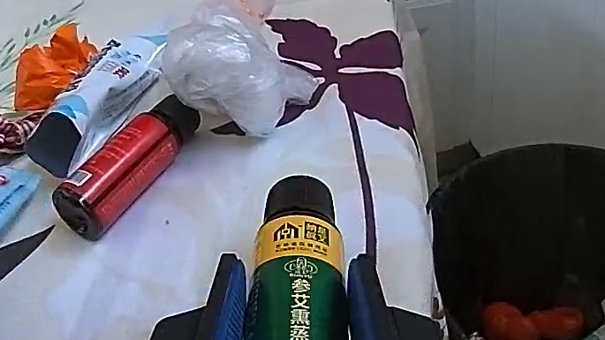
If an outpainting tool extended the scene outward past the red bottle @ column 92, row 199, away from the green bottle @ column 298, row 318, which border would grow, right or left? left
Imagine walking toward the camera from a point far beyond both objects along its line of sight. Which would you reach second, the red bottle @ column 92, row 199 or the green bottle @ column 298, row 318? the green bottle
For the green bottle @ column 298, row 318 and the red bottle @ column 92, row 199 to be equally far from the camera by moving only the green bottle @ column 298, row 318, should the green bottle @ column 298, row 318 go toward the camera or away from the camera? away from the camera
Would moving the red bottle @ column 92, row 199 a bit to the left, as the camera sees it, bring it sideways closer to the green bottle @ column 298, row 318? no
